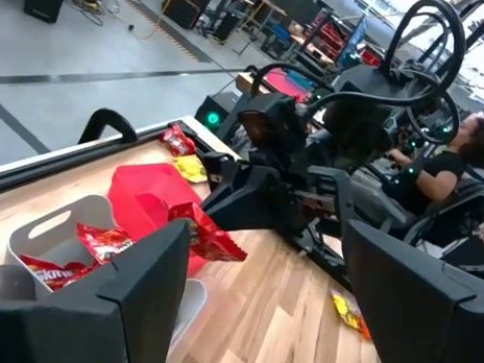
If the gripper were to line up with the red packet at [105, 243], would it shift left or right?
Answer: left
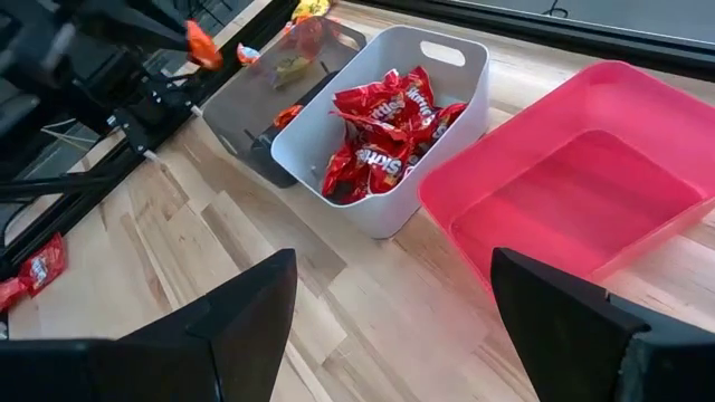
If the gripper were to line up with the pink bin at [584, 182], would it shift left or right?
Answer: right
